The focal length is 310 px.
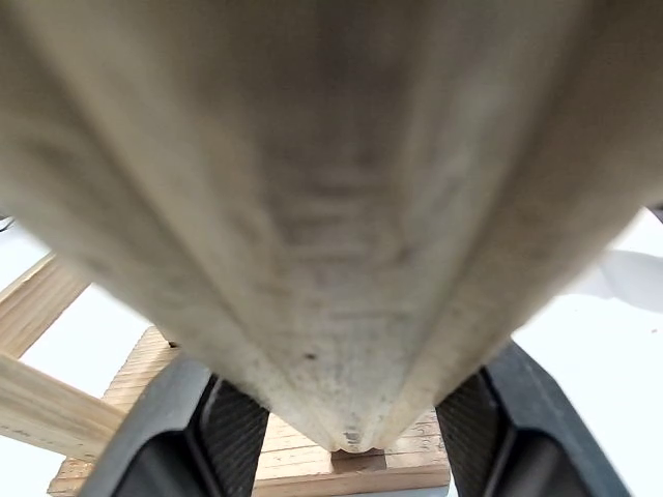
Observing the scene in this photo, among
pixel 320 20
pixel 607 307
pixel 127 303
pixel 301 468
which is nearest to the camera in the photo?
pixel 320 20

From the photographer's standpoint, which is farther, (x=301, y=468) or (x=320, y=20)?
(x=301, y=468)

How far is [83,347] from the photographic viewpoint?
0.968 ft

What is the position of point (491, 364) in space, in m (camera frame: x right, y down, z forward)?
(0.029, 0.019, 0.062)

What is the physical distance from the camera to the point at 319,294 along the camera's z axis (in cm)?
4.7

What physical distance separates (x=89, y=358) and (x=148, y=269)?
32.2 cm

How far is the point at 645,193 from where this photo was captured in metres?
0.036

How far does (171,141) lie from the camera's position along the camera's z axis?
0.111ft

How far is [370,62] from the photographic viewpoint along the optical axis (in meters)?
0.030

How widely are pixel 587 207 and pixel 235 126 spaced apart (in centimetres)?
4.2

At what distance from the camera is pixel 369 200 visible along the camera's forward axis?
37 millimetres

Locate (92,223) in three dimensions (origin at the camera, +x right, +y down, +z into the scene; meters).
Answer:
(-0.031, -0.006, 0.039)

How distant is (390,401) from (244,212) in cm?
5.1

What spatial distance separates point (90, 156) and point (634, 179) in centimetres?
6.0

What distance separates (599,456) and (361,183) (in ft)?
0.181

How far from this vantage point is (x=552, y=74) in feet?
0.100

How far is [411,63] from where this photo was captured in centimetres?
3.0

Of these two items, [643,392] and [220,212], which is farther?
[643,392]

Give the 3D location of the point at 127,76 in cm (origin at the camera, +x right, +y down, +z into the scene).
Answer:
(-2.1, -1.9, 3.0)

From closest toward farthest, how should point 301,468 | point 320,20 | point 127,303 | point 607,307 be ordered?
point 320,20
point 127,303
point 301,468
point 607,307

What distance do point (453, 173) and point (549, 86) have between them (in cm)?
1.2

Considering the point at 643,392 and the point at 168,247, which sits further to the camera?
the point at 643,392

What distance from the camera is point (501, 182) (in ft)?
0.122
